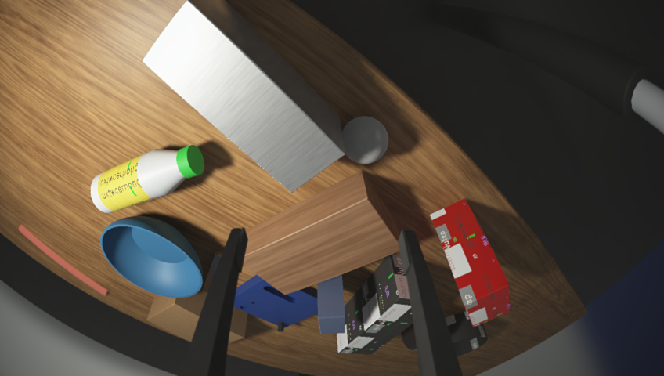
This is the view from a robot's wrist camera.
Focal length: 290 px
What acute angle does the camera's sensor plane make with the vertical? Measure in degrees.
52°

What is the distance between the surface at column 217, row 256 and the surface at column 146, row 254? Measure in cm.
13cm

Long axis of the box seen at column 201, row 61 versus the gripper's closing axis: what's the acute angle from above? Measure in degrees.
49°

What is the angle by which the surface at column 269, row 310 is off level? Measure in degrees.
0°

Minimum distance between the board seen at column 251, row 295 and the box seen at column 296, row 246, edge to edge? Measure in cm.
1cm

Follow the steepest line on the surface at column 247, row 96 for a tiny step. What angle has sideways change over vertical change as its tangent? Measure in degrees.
90°

